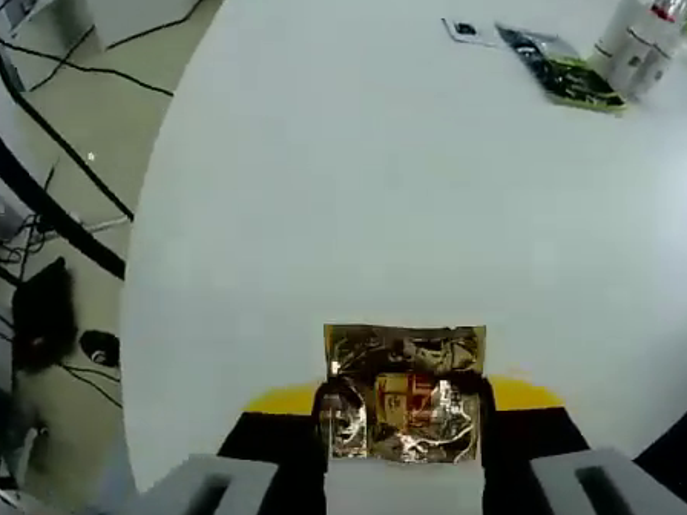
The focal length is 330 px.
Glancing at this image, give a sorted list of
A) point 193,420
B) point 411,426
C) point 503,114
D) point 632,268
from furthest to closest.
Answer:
point 503,114 > point 632,268 > point 193,420 > point 411,426

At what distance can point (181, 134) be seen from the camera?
20.5cm

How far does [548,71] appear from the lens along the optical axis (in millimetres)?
238

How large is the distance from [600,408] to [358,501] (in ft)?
0.451

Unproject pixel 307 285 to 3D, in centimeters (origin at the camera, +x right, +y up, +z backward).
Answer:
(-1.8, -1.4, -15.9)

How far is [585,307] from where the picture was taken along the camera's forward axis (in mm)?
149

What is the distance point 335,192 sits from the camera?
0.593 feet

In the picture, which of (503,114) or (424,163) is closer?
(424,163)

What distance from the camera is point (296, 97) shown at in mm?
216

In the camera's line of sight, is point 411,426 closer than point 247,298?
Yes

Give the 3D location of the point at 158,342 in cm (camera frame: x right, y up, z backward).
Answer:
(-9.9, -4.5, -14.6)

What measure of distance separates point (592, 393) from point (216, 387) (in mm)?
195

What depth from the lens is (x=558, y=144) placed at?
0.656ft

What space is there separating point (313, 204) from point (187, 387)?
0.118 metres

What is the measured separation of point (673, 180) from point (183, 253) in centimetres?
42.7

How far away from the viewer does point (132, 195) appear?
3.565 ft

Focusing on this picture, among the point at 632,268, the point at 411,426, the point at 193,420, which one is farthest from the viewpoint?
the point at 632,268

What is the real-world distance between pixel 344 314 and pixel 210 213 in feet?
0.316

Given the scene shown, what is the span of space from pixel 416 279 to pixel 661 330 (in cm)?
18.3

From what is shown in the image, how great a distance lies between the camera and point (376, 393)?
0.349 feet

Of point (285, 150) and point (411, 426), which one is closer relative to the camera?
point (411, 426)

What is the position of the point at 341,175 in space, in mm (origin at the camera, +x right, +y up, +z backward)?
(-2, 48, -186)

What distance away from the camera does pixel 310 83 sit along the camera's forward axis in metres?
0.223
